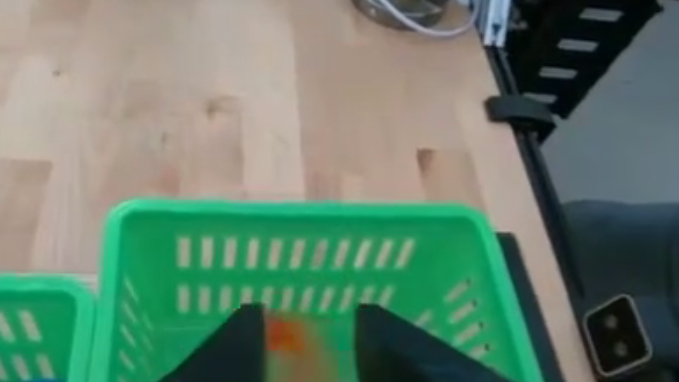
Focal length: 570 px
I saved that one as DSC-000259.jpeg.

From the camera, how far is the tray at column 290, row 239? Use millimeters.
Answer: About 172mm.
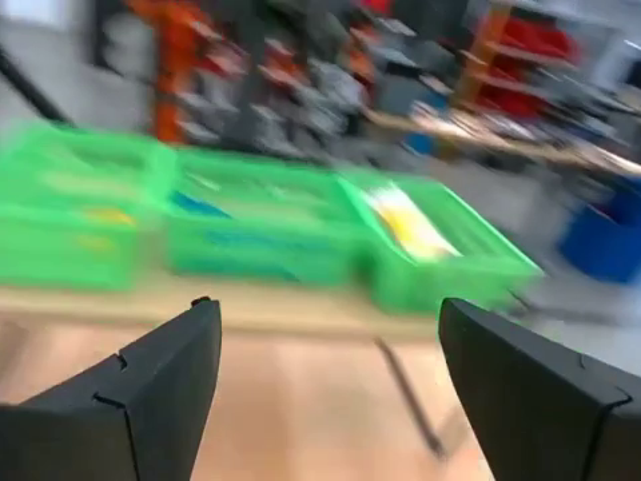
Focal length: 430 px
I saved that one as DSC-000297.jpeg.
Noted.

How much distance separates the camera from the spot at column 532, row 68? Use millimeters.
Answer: Depth: 3864mm.
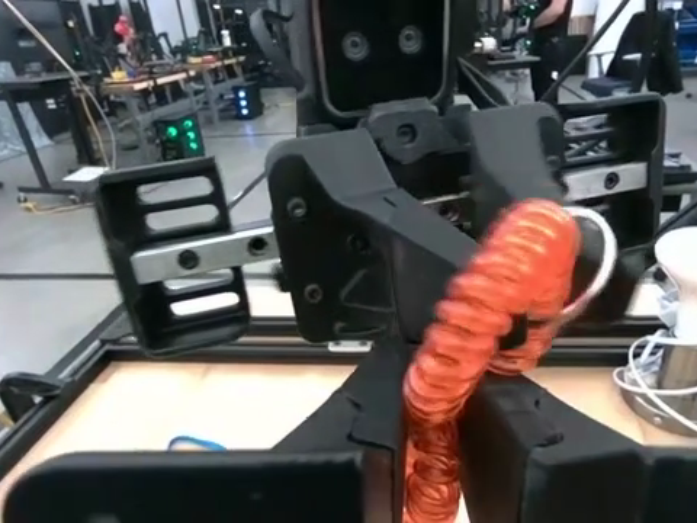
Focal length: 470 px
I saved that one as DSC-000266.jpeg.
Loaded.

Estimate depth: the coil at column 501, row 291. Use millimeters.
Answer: The depth is 74mm.
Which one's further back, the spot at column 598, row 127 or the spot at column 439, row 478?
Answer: That would be the spot at column 598, row 127.
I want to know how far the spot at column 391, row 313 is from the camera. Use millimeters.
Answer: Somewhere near 134mm.
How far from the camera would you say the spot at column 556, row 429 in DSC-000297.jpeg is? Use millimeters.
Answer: 69mm or so.
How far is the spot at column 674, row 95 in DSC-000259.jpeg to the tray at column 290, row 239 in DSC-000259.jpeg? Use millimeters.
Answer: Around 2105mm.
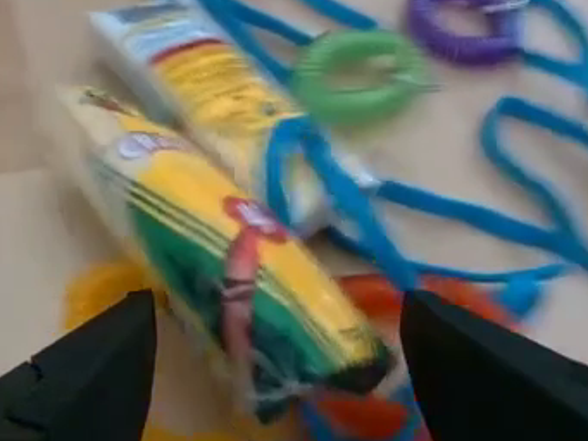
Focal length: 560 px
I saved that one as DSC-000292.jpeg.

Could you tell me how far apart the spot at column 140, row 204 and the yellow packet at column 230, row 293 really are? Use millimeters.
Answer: Around 27mm.
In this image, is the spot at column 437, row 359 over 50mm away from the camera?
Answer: Yes.
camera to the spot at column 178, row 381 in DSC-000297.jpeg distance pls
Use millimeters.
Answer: I'd estimate 74mm.
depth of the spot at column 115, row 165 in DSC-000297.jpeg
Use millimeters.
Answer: It's 349mm away.
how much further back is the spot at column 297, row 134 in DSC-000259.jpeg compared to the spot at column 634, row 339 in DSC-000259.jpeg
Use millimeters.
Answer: Around 90mm deeper.
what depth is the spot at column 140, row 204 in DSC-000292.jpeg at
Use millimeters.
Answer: The spot at column 140, row 204 in DSC-000292.jpeg sits about 111mm away.
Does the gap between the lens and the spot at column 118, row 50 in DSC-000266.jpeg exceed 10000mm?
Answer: No.
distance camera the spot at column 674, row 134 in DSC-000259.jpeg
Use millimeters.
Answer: That's 1850mm.
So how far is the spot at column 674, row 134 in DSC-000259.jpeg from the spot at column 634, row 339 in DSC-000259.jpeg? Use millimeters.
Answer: ~1709mm
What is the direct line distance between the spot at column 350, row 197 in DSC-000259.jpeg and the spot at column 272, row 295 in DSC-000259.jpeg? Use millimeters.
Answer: Close to 244mm.
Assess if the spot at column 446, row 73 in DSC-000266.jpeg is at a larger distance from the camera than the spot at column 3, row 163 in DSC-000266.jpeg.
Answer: No.
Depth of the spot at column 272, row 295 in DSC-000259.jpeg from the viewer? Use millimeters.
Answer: I'd estimate 189mm.
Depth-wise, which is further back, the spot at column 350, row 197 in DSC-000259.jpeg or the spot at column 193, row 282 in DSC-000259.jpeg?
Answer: I'd go with the spot at column 350, row 197 in DSC-000259.jpeg.
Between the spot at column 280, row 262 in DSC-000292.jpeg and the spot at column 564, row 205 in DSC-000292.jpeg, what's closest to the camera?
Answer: Pretty sure it's the spot at column 280, row 262 in DSC-000292.jpeg.
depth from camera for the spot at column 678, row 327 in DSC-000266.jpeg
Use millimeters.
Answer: 405mm or so.
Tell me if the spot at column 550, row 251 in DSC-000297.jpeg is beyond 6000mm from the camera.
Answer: No.
